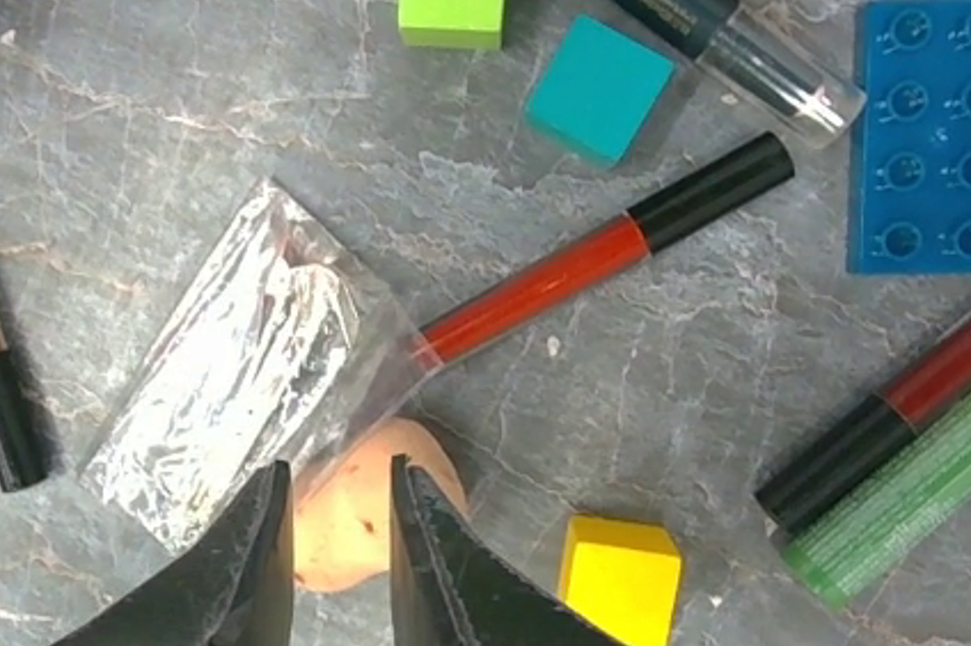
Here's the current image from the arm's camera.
> To grab the green tube at <864, 537> from the side while staying clear of the teal block at <608, 74>, approach from its right or left side, camera's view?
Right.
> Tap the teal block at <608, 74> on its right side, camera view. Does the teal block at <608, 74> end up closer or farther, relative to the green tube at <864, 537>?
Farther.
